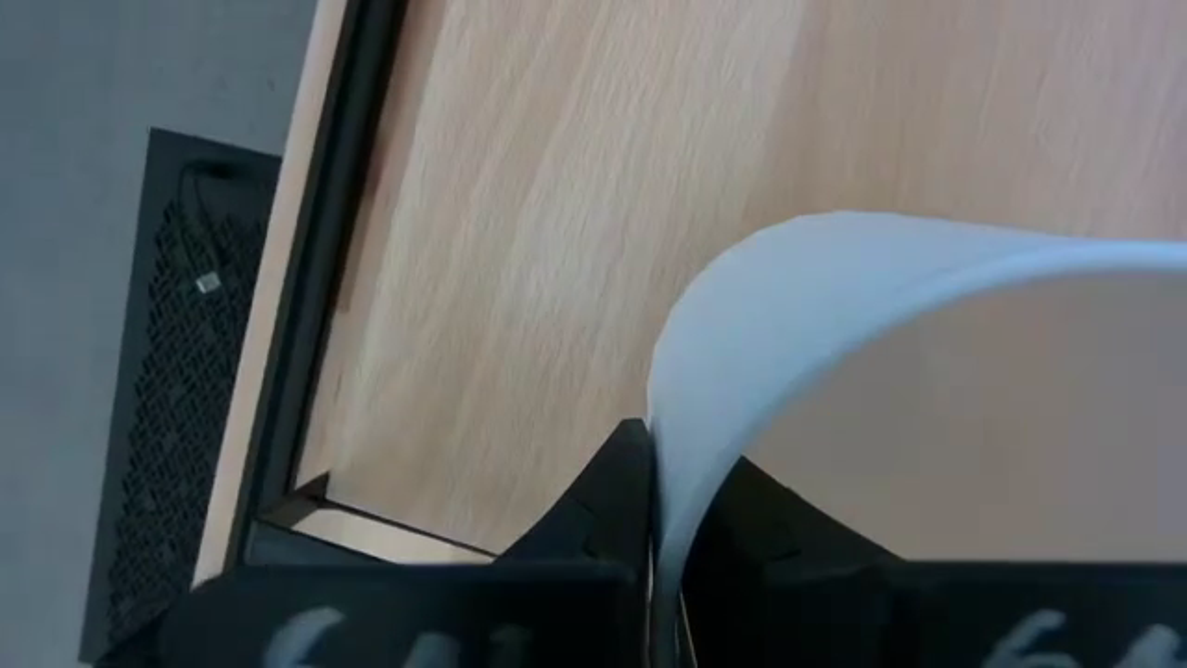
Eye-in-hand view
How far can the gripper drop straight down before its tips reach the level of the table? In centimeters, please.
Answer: I'd estimate 4.4 cm.
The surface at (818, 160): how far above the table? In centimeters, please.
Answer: It's 0.0 cm up.
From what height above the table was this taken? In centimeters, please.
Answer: The camera is at 15.2 cm.
